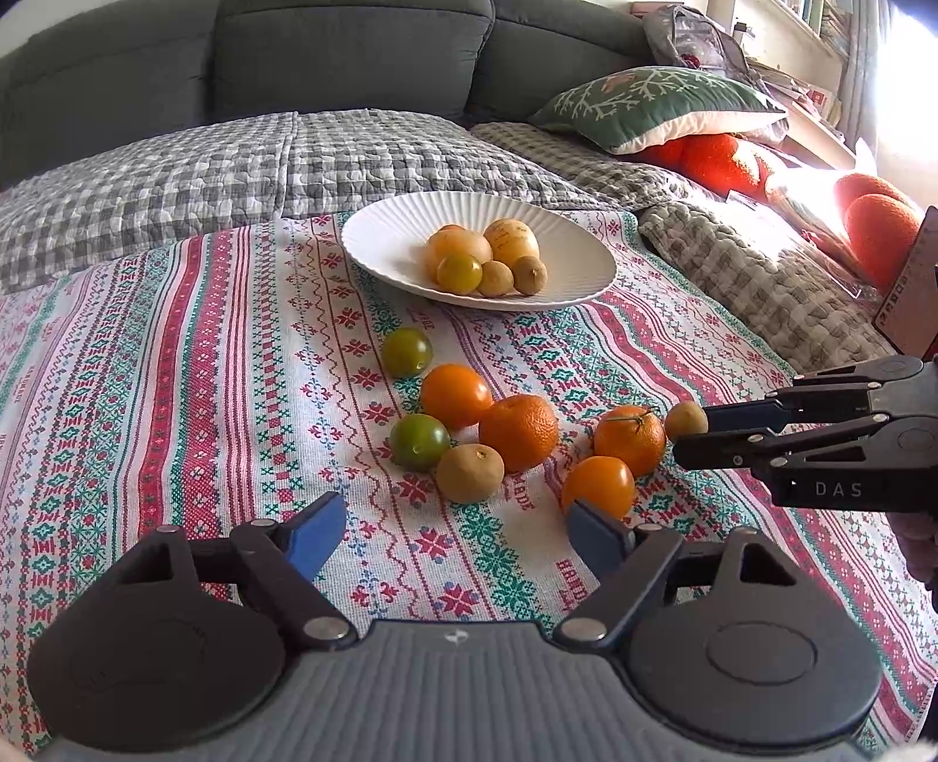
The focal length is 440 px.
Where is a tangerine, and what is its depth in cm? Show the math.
Location: (519, 427)
Opposite edges: (496, 402), (545, 458)
Span in pixels = √((545 − 496)² + (458 − 402)²) = 74 px
Physical span ≈ 3.5 cm
Depth = focal length × physical span ÷ span in pixels = 440 × 3.5 ÷ 74 = 20.8 cm
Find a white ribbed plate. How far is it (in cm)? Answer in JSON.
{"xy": [386, 236], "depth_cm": 33.0}
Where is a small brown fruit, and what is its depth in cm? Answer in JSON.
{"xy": [529, 271], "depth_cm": 28.7}
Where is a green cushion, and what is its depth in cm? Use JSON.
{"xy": [633, 109], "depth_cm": 50.5}
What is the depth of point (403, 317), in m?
0.28
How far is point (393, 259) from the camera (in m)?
0.31
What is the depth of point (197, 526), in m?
0.16
